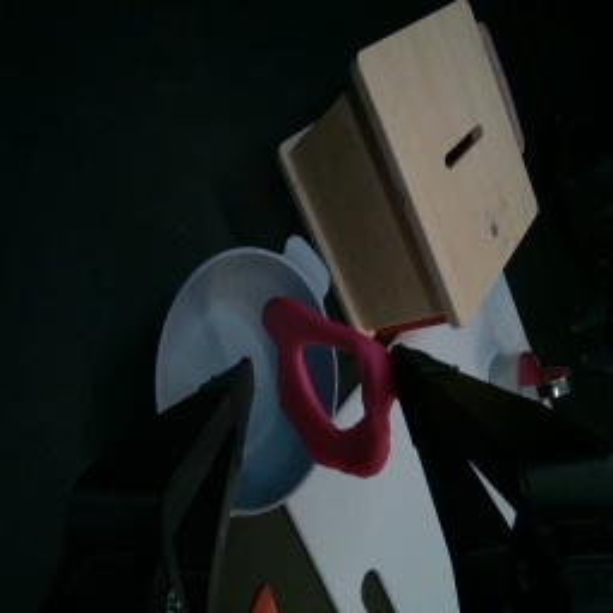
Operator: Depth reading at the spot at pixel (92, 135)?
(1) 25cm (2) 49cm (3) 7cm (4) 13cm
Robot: (1) 25cm
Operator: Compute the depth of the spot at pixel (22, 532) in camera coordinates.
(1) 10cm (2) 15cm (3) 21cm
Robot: (3) 21cm
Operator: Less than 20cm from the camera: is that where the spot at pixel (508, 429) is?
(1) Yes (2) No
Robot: (1) Yes
